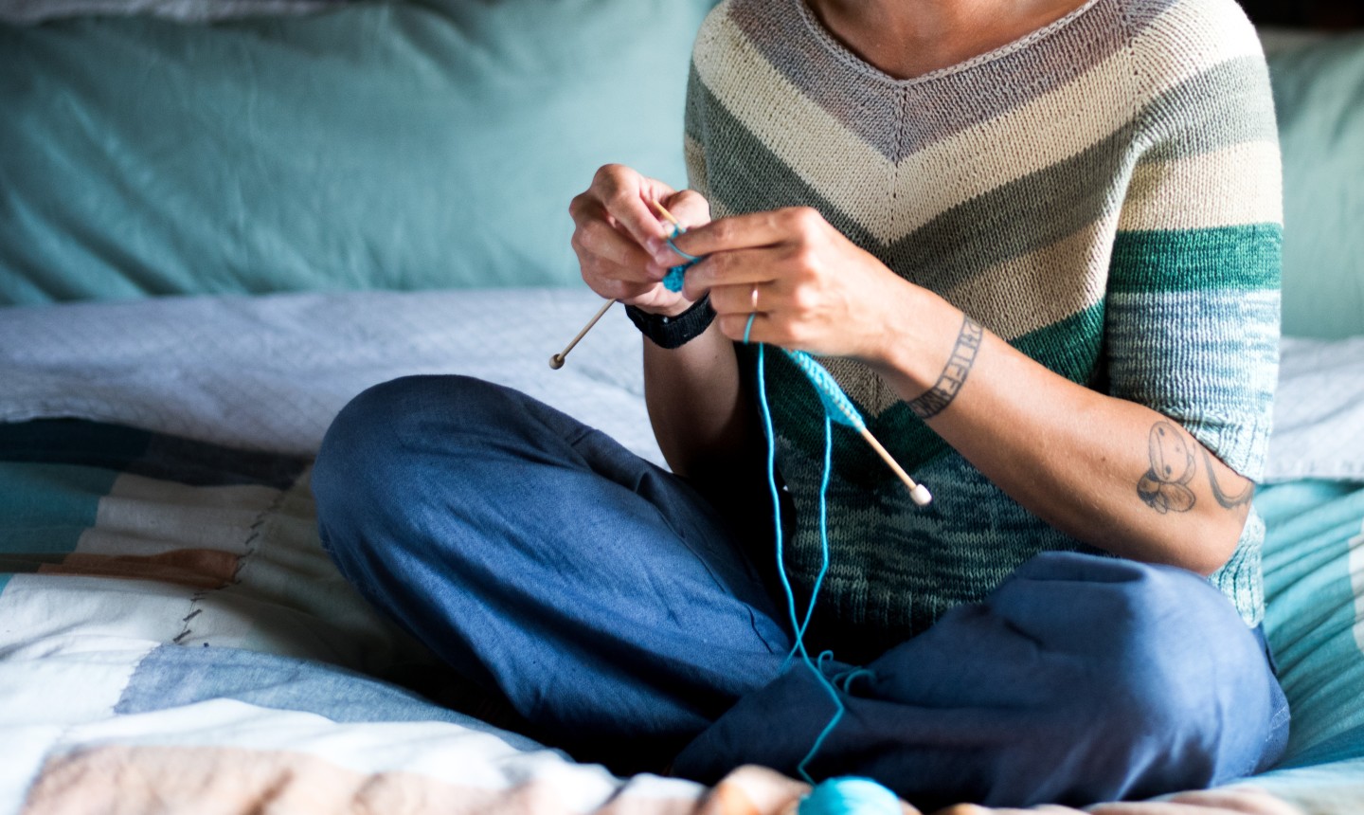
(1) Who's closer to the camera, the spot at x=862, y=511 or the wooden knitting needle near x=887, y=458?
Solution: wooden knitting needle near x=887, y=458
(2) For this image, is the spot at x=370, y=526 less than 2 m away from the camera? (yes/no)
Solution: Yes.
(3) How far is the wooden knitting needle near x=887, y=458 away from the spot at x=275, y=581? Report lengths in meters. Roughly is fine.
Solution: 0.5
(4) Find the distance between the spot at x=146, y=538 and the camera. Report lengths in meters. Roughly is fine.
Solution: 1.3
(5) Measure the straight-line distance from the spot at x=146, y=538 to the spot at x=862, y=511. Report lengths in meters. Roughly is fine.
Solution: 0.5
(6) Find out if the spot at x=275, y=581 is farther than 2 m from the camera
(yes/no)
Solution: No.
